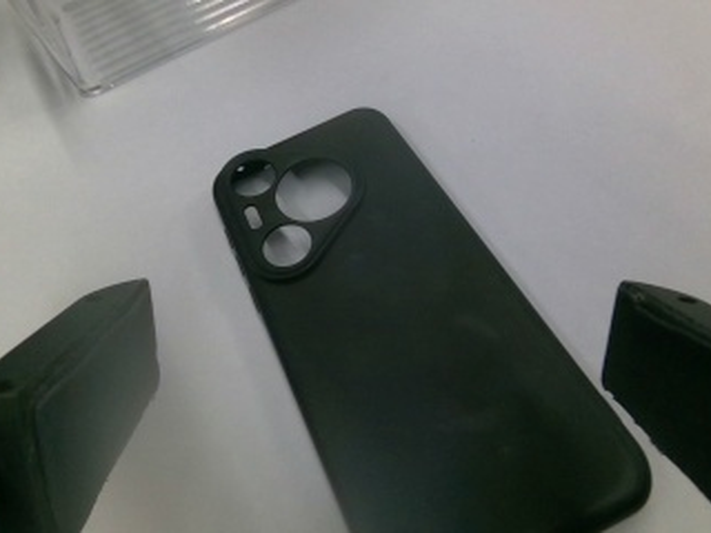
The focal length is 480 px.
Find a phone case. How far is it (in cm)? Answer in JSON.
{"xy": [421, 334], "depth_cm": 14.7}
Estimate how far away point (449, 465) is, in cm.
12.8
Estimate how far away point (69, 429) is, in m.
0.064
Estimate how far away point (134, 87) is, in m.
0.245
